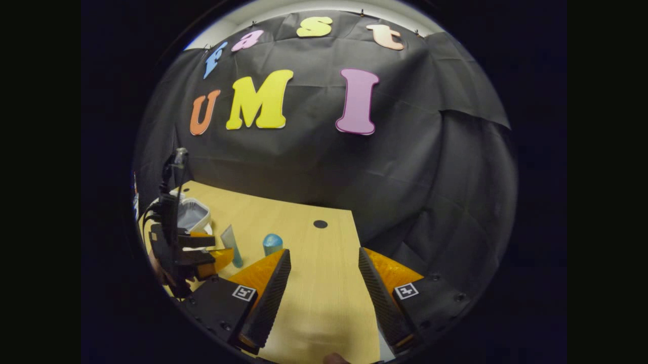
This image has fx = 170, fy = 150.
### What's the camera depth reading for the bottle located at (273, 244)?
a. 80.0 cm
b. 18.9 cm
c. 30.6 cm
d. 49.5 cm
c

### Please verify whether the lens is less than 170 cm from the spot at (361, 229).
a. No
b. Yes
b

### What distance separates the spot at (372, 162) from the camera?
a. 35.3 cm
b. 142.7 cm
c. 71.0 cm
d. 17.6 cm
c

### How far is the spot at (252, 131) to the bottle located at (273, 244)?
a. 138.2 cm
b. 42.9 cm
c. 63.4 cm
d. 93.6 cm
c

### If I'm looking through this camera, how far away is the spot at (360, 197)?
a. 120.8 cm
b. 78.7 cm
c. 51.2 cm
b

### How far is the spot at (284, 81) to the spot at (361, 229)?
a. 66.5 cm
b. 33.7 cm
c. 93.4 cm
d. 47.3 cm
c

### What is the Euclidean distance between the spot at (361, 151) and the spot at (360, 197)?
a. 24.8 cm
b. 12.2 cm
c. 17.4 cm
a

